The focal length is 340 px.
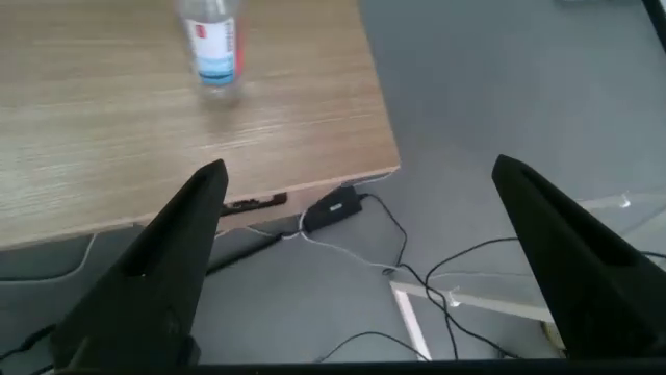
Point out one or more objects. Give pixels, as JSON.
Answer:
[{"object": "grey floor", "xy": [500, 94]}]

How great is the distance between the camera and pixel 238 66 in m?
0.405

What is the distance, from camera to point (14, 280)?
78.0cm

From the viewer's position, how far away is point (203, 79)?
0.396m
